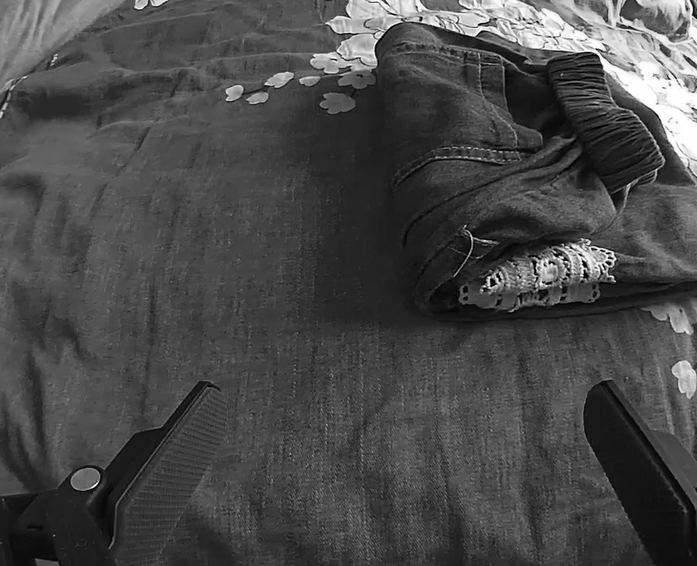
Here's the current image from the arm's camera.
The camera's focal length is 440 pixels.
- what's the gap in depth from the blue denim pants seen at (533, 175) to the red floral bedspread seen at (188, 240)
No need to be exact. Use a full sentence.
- The depth of the red floral bedspread seen at (188, 240) exceeds that of the blue denim pants seen at (533, 175) by 4 cm.
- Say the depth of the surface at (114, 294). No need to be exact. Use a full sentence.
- In camera coordinates, the surface at (114, 294) has a depth of 18 cm.
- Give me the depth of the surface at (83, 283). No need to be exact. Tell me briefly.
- The depth at the surface at (83, 283) is 19 cm.
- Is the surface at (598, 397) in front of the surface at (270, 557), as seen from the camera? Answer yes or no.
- yes
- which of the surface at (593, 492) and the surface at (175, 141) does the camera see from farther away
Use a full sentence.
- For the surface at (593, 492) versus the surface at (175, 141), the deeper object is the surface at (175, 141).
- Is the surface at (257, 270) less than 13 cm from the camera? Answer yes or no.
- no
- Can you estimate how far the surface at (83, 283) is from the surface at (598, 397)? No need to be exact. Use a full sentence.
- The straight-line distance between the surface at (598, 397) and the surface at (83, 283) is 21 cm.
